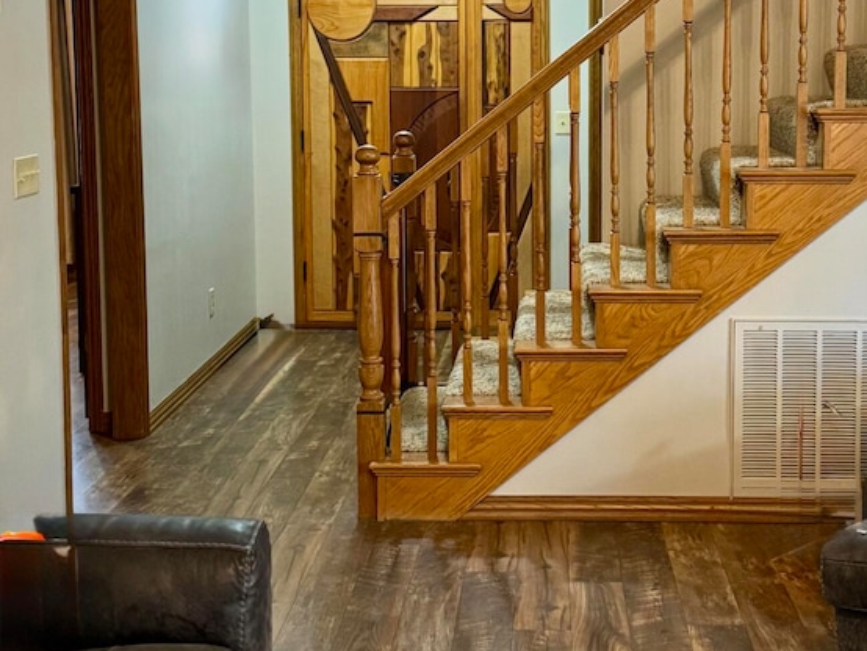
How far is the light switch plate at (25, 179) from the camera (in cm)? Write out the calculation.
Edge pixels: (27, 155), (27, 197)
Real size ≈ 11.9 cm
Size in pixels = 197 − 155 = 42 px
Focal length ≈ 1300 px
Depth = focal length × real size / size in pixels = 1300 × 11.9 / 42 = 368.3 cm
